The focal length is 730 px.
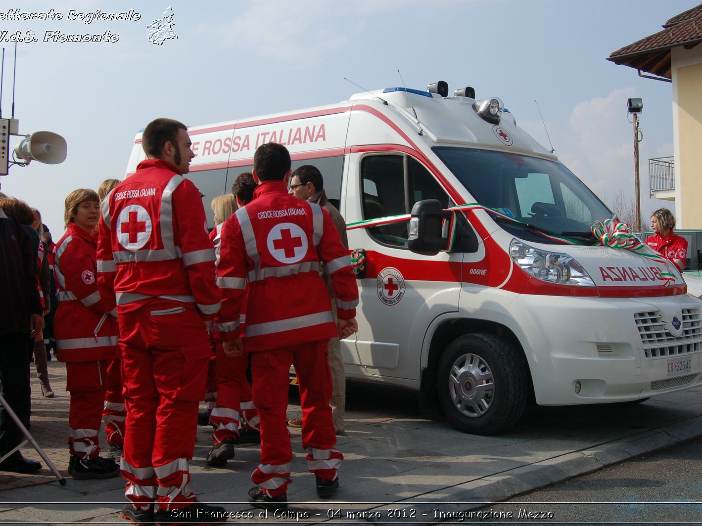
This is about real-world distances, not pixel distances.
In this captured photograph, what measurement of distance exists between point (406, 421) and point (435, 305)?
1.16 m

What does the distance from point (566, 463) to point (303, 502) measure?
186cm

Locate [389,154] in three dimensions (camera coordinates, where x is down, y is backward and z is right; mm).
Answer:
(-957, -6492, 338)

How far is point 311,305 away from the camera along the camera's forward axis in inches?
170

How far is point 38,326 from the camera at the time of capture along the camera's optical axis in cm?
518

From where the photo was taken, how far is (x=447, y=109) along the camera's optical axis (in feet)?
22.2

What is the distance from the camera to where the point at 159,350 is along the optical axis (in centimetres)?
391

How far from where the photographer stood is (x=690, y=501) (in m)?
4.34

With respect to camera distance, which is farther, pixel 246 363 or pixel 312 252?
pixel 246 363

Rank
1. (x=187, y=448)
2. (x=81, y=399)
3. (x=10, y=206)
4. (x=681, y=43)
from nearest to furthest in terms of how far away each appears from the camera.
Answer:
(x=187, y=448) < (x=81, y=399) < (x=10, y=206) < (x=681, y=43)

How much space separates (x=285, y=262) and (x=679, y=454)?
3.36m

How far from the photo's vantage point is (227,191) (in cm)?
787

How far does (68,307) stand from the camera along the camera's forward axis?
16.2 feet

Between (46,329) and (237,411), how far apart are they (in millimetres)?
5513

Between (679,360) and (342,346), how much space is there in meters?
2.81

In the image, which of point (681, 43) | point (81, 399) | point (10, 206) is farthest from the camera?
point (681, 43)

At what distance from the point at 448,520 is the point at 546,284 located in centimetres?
207

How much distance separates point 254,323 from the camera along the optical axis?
168 inches

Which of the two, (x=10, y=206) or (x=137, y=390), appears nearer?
(x=137, y=390)

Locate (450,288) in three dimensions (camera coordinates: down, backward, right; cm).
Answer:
(21, -590, 80)

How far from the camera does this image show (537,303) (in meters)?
5.40

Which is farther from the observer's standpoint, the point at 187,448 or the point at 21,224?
the point at 21,224

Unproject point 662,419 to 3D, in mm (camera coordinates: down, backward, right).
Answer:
(1355, -6313, 2698)
